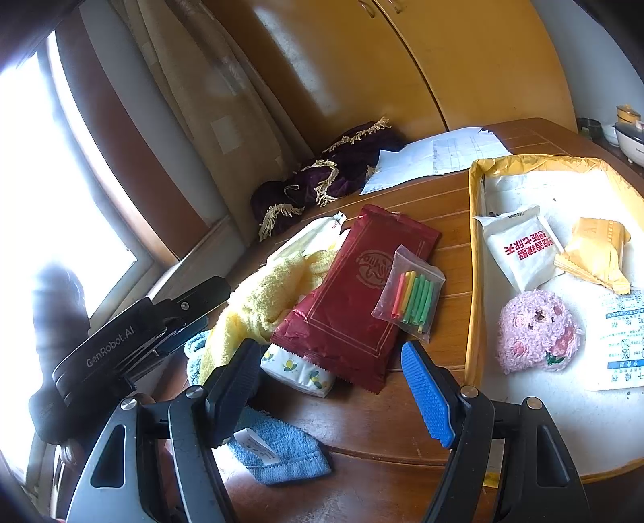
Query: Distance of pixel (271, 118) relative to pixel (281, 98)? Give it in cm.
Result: 7.3
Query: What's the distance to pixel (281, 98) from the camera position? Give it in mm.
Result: 573
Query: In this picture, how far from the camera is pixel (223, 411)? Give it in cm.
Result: 6.9
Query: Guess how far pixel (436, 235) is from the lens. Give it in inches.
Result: 9.4
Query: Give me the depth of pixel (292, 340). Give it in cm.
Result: 16.9
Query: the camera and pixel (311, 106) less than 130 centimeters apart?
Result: yes
